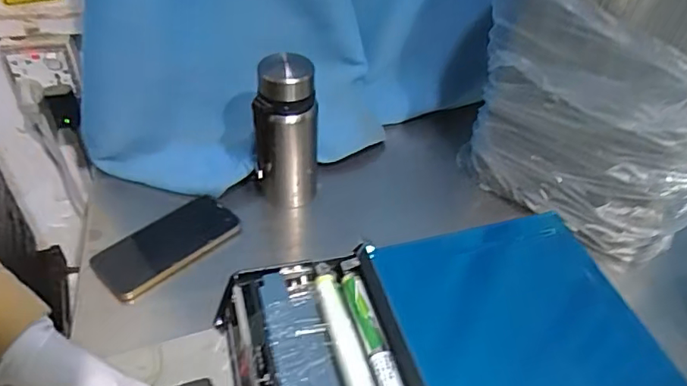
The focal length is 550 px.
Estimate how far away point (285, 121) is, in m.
0.621
